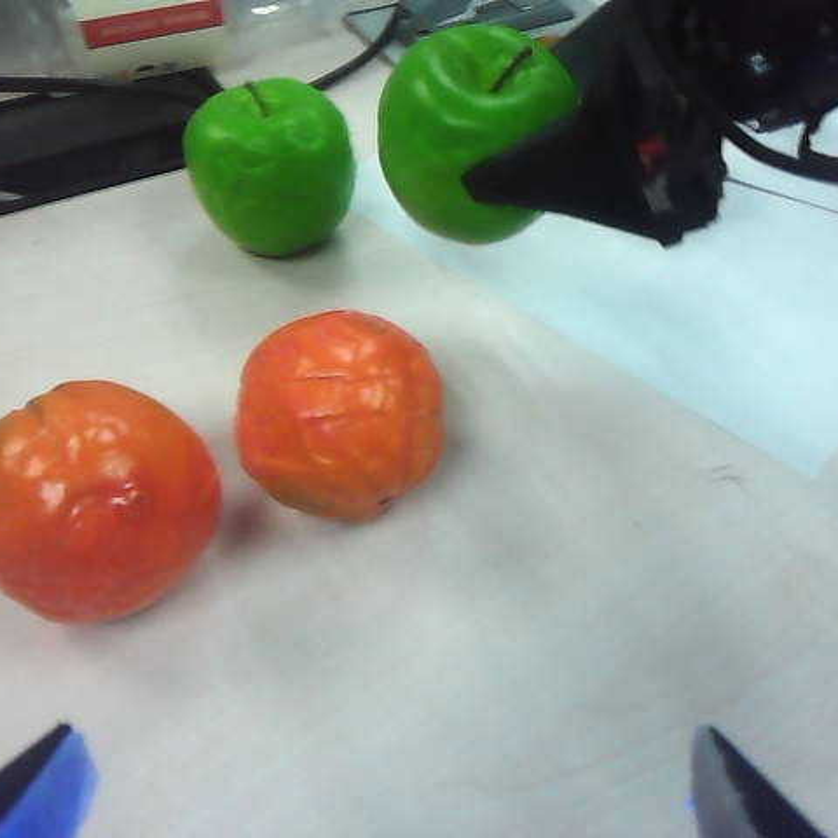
Operator: Still short of the green apple at [266, 144] after the jaws advance 40 cm straight ahead?
Robot: no
Operator: in my own camera frame should I move up or down so I'm pointing straight at the green apple at [266, 144]
Robot: Shift up, then it points at the green apple at [266, 144].
Operator: I need to center on the green apple at [266, 144]. Shift left or right?
Robot: My answer: left.
